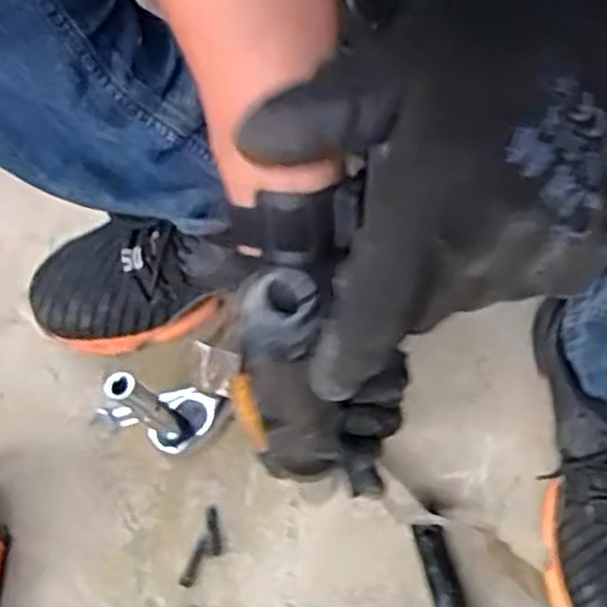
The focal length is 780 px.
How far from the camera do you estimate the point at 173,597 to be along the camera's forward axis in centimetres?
56.7

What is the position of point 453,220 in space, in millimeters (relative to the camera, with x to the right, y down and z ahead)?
(39, -21, 207)

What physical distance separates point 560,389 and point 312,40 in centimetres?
27.4

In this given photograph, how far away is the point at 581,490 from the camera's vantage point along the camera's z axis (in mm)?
480

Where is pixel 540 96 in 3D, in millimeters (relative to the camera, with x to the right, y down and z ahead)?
(59, -51, 198)

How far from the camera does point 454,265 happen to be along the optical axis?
0.701ft

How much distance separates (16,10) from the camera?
422mm

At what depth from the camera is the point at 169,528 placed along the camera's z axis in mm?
587

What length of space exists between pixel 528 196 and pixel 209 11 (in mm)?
202

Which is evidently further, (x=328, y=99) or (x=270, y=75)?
(x=270, y=75)

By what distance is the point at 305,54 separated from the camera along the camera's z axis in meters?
0.367

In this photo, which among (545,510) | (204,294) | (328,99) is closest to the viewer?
(328,99)

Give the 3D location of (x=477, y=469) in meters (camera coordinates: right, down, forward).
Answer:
(0.131, 0.126, 0.572)

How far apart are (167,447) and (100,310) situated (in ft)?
0.364

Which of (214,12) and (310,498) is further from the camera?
(310,498)

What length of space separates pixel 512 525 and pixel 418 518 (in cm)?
7.5

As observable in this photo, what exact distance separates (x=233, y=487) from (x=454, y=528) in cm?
16.9

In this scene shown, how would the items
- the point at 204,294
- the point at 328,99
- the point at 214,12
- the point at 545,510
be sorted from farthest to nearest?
the point at 204,294
the point at 545,510
the point at 214,12
the point at 328,99

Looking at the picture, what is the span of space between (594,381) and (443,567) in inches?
6.78

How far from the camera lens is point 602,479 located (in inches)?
18.56

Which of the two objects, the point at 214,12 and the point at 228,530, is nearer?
the point at 214,12

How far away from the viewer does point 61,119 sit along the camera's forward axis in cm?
49.8

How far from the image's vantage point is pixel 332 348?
9.38 inches
